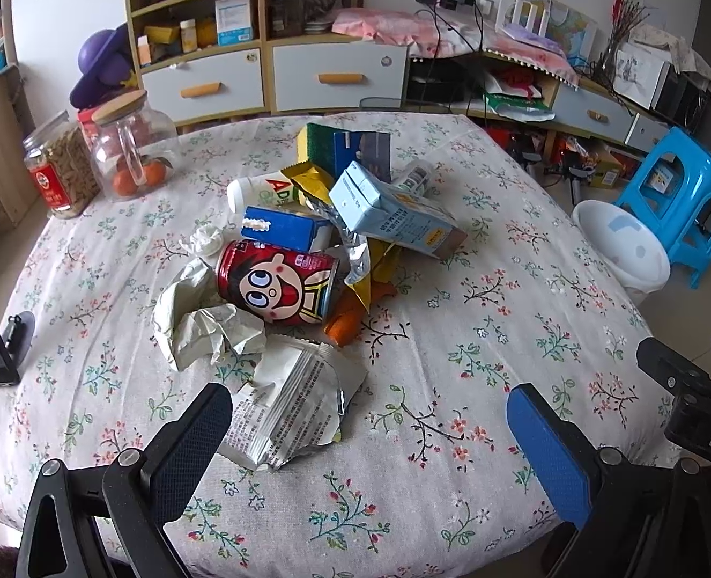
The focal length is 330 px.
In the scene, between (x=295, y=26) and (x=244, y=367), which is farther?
(x=295, y=26)

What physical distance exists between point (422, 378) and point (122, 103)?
1.418ft

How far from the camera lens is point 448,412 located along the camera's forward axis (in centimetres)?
19.5

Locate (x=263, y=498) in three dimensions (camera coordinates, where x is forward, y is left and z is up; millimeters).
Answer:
(154, 54, -119)

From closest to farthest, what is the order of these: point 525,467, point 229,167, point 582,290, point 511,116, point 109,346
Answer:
1. point 525,467
2. point 109,346
3. point 582,290
4. point 229,167
5. point 511,116

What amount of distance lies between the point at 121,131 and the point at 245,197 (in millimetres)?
178

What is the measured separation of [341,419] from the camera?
0.186 meters

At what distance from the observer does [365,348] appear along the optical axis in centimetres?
22.5

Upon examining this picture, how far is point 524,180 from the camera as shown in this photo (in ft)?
1.274

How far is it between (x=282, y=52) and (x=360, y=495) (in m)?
0.892

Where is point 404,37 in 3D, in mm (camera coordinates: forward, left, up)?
(667, -117, 660)

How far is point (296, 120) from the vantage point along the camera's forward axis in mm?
459

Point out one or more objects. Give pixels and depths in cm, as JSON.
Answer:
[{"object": "red cartoon can", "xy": [278, 284], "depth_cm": 20.5}, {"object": "white wrapper", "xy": [291, 408], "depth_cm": 17.5}, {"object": "light blue carton", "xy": [393, 212], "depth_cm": 21.4}, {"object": "small blue carton", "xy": [283, 229], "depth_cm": 21.1}, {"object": "white bottle", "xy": [259, 190], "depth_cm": 28.7}]

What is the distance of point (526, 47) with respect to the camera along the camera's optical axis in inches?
28.23

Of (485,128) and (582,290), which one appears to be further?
(485,128)

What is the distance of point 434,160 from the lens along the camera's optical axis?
15.85 inches

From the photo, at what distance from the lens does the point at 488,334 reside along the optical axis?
0.767 ft

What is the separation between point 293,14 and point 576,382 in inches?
38.46
